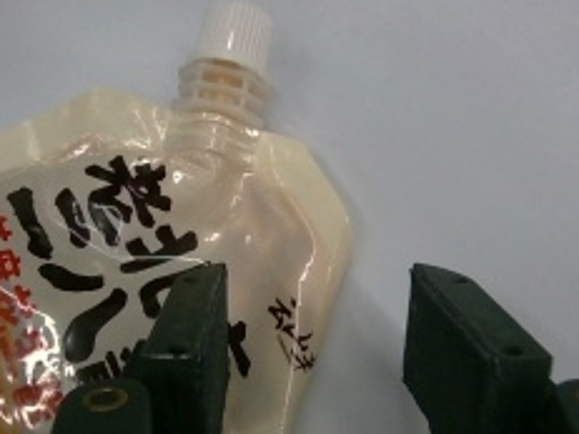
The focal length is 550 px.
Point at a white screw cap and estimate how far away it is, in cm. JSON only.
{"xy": [239, 26], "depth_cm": 12.6}
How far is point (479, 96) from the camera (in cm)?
14.5
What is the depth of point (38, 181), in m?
0.126
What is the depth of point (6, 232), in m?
0.115
